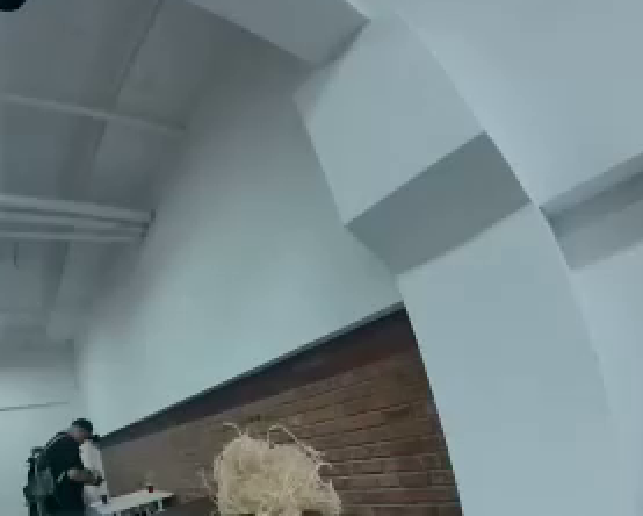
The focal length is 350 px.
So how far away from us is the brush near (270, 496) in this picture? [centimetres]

9.2cm.

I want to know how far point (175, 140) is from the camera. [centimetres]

226.1cm.

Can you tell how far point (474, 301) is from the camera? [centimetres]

83.4cm.

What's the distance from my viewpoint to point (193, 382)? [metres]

1.811m.

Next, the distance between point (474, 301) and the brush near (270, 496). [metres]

0.839m.

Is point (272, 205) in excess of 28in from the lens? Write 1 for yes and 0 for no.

1

